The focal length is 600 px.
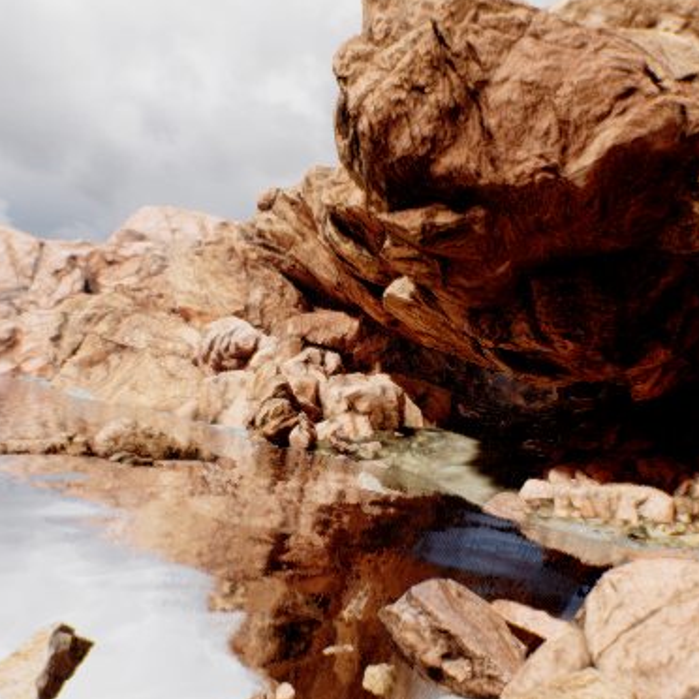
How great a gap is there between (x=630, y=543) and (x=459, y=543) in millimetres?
14823

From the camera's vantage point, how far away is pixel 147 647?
621 inches

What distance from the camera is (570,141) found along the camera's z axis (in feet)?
110

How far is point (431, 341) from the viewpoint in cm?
6467

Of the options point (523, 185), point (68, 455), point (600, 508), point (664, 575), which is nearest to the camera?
point (664, 575)

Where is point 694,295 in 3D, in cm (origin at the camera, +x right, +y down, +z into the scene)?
(2320, -350, 4022)

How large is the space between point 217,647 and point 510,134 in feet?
99.9

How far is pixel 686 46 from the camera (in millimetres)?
40238

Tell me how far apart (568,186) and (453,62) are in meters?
10.0

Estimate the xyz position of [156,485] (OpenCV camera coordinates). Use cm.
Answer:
(-1126, 806, 3505)

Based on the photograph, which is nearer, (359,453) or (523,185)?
(523,185)

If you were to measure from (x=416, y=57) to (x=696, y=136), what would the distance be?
54.6ft

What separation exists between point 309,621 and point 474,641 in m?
5.79

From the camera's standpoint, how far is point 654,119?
33.0 m

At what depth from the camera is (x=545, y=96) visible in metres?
34.1

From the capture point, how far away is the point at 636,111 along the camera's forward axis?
33.2 meters

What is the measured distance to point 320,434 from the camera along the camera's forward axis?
64.2 m

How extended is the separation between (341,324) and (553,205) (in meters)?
43.7

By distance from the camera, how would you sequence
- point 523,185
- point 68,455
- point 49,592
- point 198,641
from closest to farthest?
point 198,641
point 49,592
point 523,185
point 68,455

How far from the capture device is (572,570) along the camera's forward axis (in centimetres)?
3059

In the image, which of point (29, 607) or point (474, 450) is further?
point (474, 450)

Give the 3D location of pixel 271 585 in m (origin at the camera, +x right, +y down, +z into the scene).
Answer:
(-2.85, 8.70, 21.67)

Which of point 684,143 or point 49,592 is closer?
point 49,592
